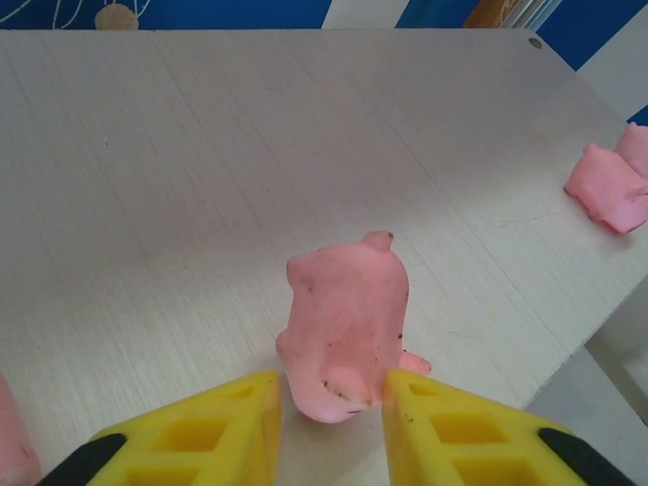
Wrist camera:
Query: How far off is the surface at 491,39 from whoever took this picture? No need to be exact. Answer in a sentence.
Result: Seen from the camera, the surface at 491,39 lies at a depth of 30 cm.
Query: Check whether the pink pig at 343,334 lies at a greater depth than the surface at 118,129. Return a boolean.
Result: false
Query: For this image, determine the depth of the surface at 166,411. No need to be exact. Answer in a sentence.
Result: The range from the camera to the surface at 166,411 is 7 cm.
